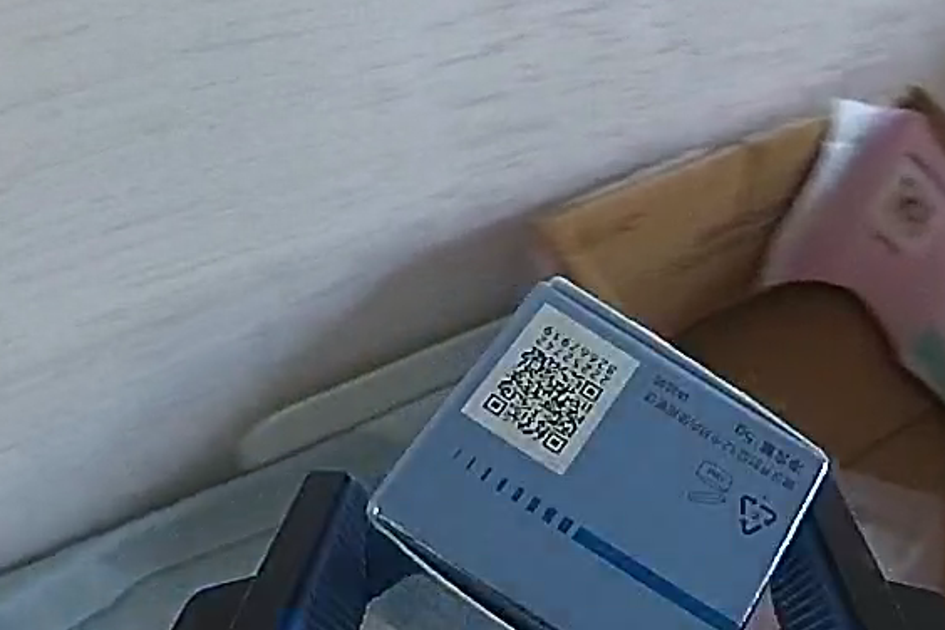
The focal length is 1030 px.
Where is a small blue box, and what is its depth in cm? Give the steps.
Pixel: (593, 511)
Edge pixels: (430, 421), (741, 629)
Span in the image = sqrt((741 - 430)**2 + (629 - 421)**2) = 374 px
True span ~ 3.7 cm
Distance from the camera = focal length * true span / span in the image = 1030 * 3.7 / 374 = 10.2 cm
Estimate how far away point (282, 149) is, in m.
0.246
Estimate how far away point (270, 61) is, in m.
0.224
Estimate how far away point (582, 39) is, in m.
0.278
